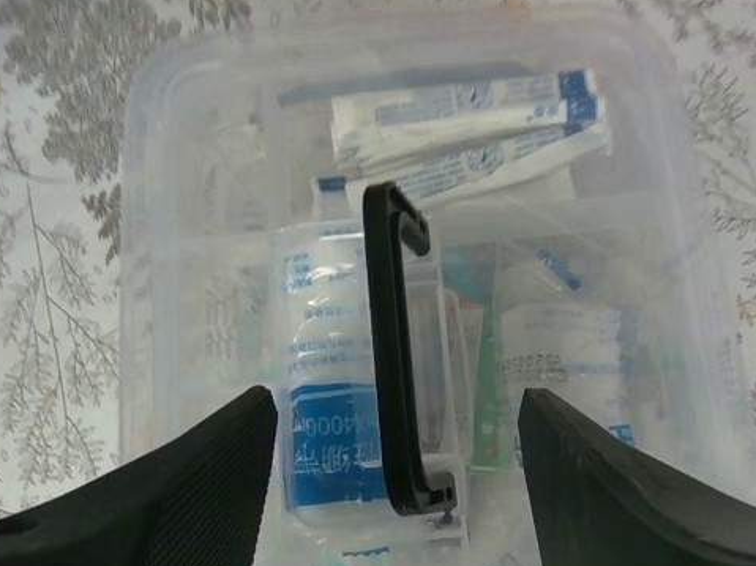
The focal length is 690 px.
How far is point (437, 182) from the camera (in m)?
0.208
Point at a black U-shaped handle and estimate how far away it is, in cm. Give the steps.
Position in the image: (396, 230)
Opposite edges: (389, 183), (422, 513)
Span in the image = sqrt((422 - 389)^2 + (513 - 183)^2) = 332 px
Real span ≈ 7.6 cm
Depth = focal length * real span / span in the image = 690 * 7.6 / 332 = 15.8 cm
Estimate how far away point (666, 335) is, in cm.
18.8
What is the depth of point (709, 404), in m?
0.181
